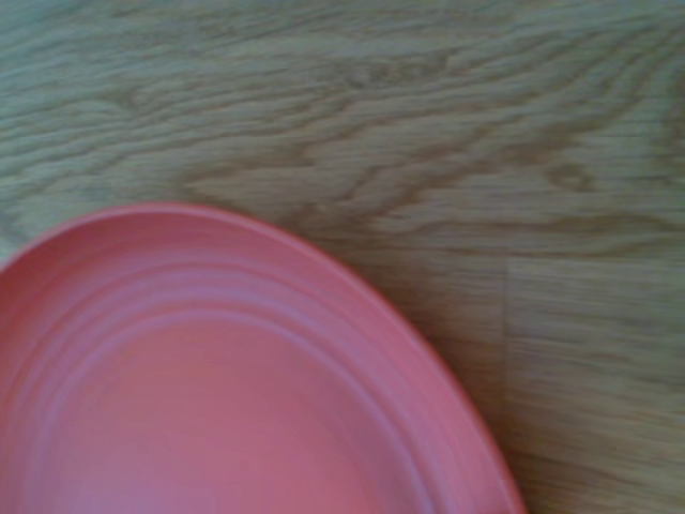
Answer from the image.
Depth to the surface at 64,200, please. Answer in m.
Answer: 0.213
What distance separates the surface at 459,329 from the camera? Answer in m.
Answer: 0.158
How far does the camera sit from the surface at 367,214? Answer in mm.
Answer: 168
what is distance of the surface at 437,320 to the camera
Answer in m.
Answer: 0.161
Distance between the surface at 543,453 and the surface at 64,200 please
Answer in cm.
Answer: 16.6
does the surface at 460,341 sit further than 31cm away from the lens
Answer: no
